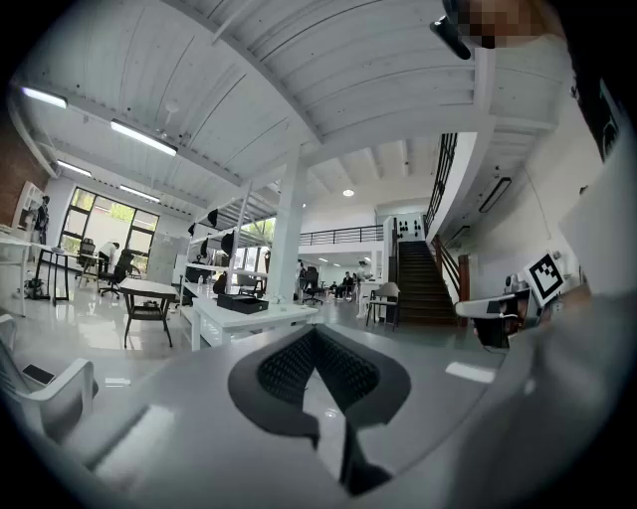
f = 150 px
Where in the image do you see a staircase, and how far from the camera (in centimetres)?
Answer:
x=424, y=282, 348 cm
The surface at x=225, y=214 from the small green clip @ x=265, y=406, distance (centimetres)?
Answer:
Can't see any small green clip
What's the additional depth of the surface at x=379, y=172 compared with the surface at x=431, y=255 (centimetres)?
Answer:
213
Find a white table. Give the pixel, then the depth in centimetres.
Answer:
x=261, y=318, 77 cm
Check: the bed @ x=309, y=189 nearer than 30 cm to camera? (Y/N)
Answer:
Bed not found
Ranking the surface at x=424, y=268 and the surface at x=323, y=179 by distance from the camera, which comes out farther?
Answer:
surface at x=323, y=179
